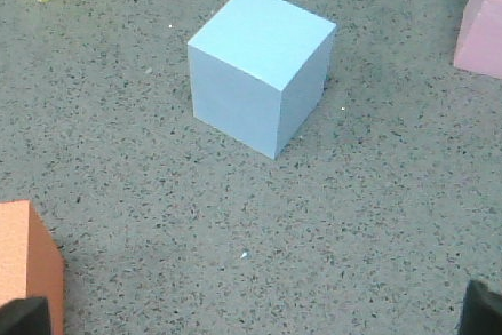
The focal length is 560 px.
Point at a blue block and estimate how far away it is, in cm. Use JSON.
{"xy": [259, 57], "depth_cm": 29.5}
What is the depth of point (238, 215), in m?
0.314
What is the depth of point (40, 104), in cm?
35.0
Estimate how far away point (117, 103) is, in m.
0.353
